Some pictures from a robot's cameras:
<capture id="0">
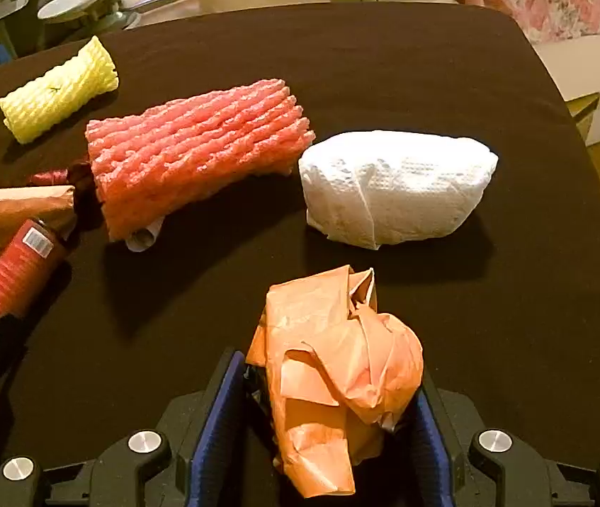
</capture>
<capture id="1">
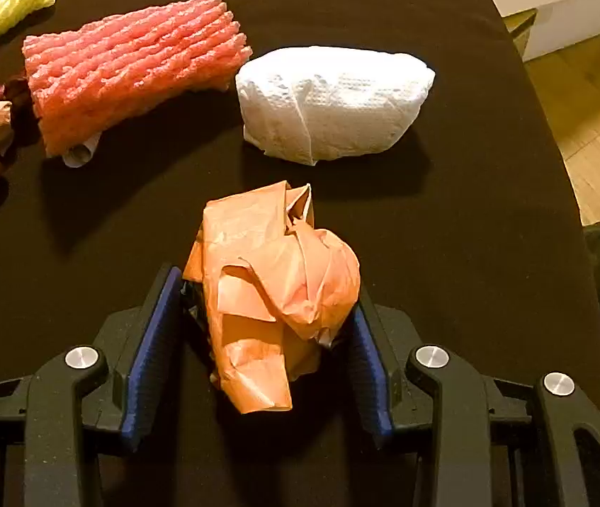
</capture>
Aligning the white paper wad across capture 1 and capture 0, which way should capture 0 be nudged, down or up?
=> up
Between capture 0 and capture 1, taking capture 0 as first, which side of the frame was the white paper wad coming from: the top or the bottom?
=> the bottom
